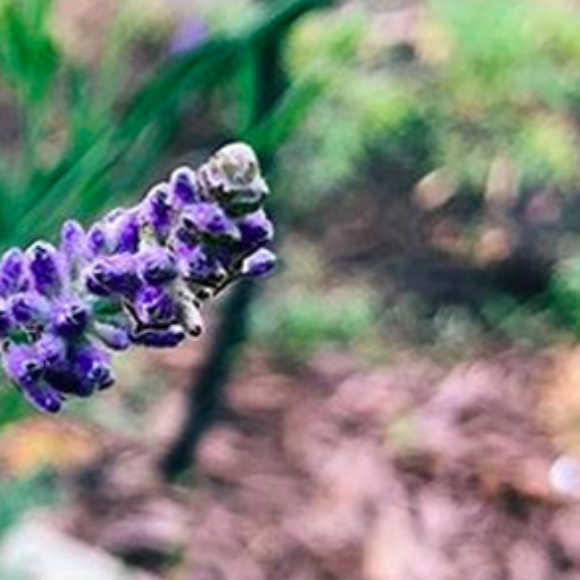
* **the purple flower cluster at x=127, y=278 max extent:** 0.04m
* **the purple flower cluster at x=127, y=278 distance to camera:** 0.38m
